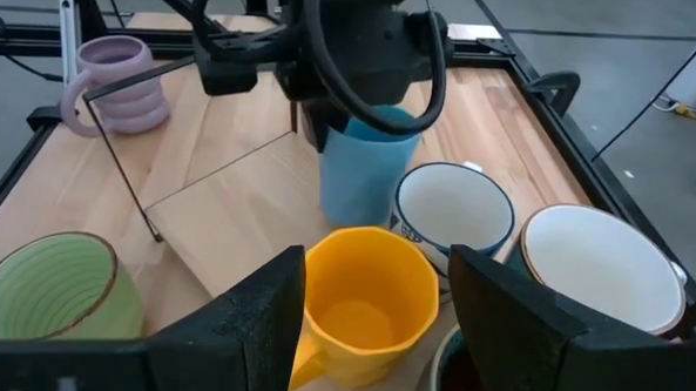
the orange mug seen at (x=366, y=297) depth (from camera) (centimeters) ... 31
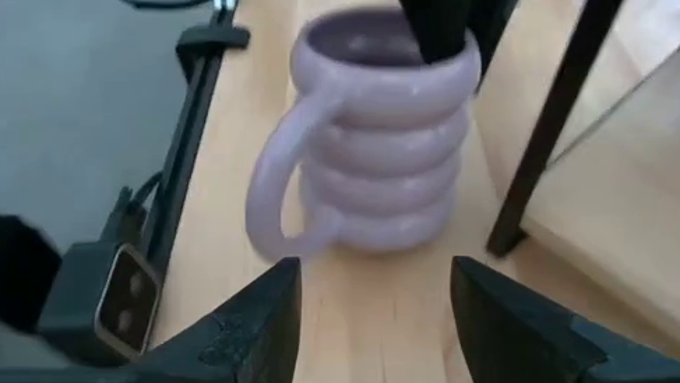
the spot at (x=200, y=84) depth (from camera) (centimeters) ... 36
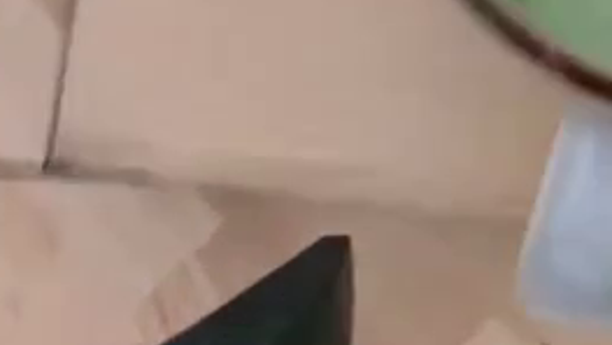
the spot at (x=124, y=61) depth (from camera) (centimeters) ... 22
